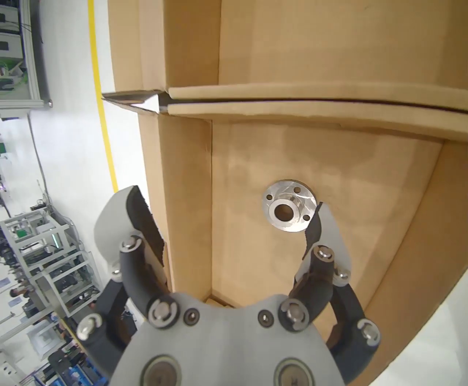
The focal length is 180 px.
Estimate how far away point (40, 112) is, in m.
2.082
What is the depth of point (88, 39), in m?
1.254
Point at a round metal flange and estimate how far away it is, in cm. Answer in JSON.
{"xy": [288, 203], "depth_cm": 16.9}
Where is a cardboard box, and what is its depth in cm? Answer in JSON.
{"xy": [350, 99], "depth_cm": 8.7}
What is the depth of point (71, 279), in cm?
316.1
